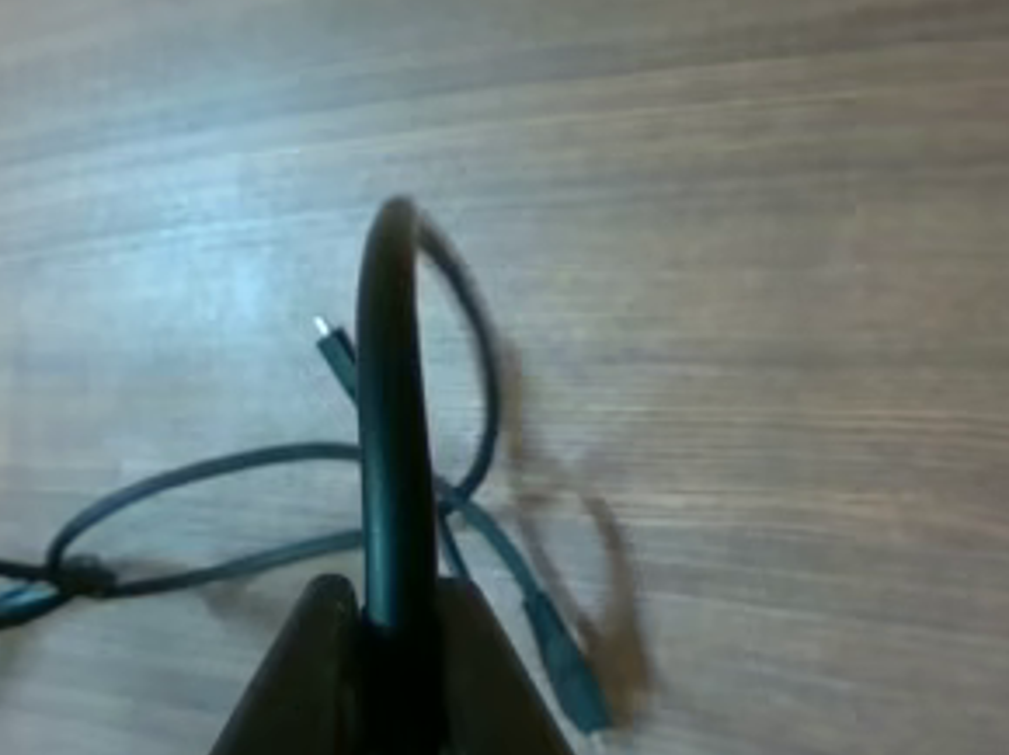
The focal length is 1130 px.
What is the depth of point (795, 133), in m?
0.36
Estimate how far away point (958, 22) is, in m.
0.34
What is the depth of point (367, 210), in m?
0.43
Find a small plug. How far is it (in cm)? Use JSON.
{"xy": [575, 690], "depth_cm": 35.4}
